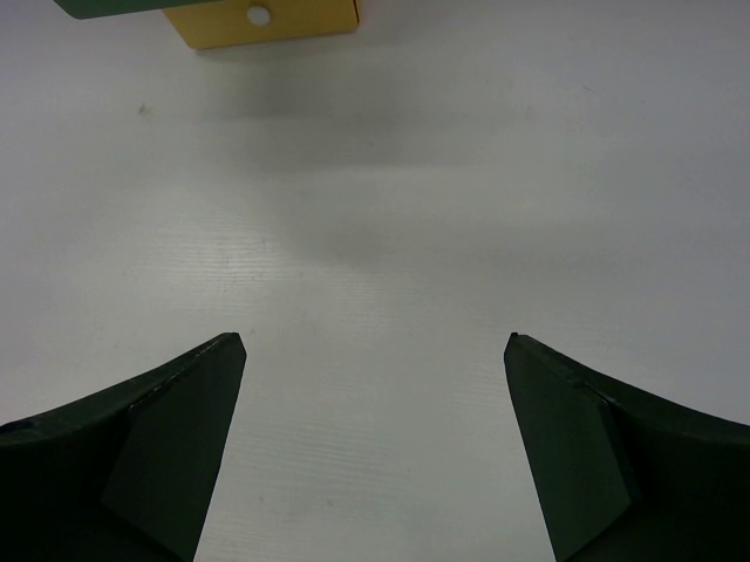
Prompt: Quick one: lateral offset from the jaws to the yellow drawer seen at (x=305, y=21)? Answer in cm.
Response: left 6.7 centimetres

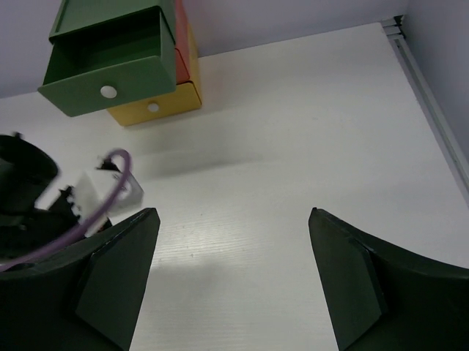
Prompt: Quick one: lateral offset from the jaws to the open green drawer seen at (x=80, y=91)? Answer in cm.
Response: left 21.7 centimetres

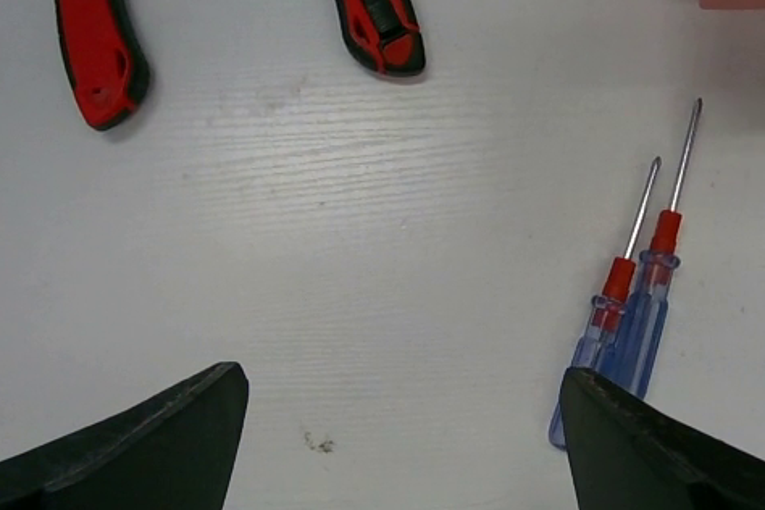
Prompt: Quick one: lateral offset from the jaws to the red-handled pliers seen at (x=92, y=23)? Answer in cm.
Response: left 16.8 centimetres

